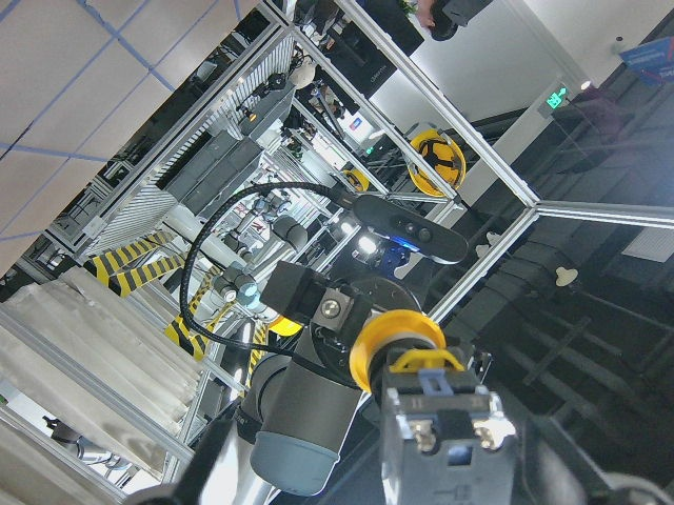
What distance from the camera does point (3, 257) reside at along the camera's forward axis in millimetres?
1131

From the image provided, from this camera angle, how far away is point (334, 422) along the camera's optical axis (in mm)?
428

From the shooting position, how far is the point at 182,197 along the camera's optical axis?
6.626 ft

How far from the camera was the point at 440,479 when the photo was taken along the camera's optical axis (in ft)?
0.639

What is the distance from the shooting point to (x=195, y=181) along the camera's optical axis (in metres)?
2.050

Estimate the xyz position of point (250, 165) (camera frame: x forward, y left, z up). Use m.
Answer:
(2.091, 0.384, 0.380)

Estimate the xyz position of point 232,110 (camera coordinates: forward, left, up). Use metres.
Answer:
(2.114, 0.466, 0.621)

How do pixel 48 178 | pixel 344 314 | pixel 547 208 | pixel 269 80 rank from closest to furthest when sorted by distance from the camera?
pixel 344 314, pixel 48 178, pixel 547 208, pixel 269 80

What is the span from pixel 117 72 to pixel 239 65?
3.414 ft

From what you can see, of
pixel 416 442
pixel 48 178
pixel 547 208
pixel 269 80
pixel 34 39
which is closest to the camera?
pixel 416 442

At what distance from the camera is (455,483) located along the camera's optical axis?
196 mm

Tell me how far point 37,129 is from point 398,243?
2.324ft

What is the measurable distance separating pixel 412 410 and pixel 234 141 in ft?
6.517

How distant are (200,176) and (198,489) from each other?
2.056 meters

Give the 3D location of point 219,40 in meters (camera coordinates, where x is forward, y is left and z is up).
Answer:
(1.207, 0.297, 0.530)

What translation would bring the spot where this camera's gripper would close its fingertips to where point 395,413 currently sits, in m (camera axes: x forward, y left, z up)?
(0.043, -0.011, -0.009)

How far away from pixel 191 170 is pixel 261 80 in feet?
1.665

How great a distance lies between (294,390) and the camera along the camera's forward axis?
0.439m

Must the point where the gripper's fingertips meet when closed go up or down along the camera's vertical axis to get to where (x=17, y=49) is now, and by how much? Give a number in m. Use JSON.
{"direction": "up", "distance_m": 0.305}

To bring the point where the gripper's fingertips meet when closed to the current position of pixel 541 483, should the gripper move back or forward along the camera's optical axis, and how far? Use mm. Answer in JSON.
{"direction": "back", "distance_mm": 27}

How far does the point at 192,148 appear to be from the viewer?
204.4 cm

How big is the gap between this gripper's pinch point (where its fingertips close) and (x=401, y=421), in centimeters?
4.1

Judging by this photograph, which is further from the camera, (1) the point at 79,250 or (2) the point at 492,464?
(1) the point at 79,250

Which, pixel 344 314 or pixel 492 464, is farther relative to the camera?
pixel 344 314

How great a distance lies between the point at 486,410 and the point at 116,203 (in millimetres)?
1865

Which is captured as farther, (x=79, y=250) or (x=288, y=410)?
(x=79, y=250)

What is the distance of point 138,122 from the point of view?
1.185m
